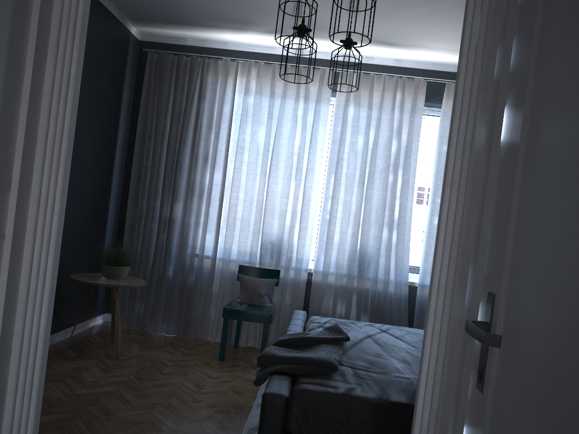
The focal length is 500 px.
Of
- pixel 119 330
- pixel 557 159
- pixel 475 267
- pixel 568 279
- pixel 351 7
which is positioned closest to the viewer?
pixel 568 279

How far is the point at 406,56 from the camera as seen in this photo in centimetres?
486

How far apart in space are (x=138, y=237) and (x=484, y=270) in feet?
14.3

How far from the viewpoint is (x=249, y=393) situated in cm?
363

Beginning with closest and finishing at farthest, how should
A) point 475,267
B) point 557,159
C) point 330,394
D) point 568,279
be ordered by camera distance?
point 568,279 < point 557,159 < point 475,267 < point 330,394

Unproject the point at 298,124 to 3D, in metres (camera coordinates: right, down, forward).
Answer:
(0.09, -0.98, 4.87)

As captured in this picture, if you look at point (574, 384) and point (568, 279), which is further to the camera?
point (568, 279)

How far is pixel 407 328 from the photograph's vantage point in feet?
12.0

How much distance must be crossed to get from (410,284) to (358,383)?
8.87 ft

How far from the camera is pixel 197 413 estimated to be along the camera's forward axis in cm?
315

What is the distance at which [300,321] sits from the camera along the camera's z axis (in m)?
3.63

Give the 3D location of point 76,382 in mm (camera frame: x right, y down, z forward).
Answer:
(-1452, 1073, 3420)

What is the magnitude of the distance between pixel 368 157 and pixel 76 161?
2640 millimetres

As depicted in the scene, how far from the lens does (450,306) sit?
1.20m

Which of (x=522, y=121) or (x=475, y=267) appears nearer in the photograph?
(x=522, y=121)

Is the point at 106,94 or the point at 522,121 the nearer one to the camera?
the point at 522,121

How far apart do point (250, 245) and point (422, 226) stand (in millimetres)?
1793

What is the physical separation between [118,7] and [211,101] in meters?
1.16

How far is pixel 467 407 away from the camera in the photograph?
1.13 meters

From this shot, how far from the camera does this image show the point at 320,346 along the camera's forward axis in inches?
103

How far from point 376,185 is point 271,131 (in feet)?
3.77

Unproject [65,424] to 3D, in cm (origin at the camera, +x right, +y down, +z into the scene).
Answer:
(-124, 110, 278)

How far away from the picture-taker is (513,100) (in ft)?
3.55
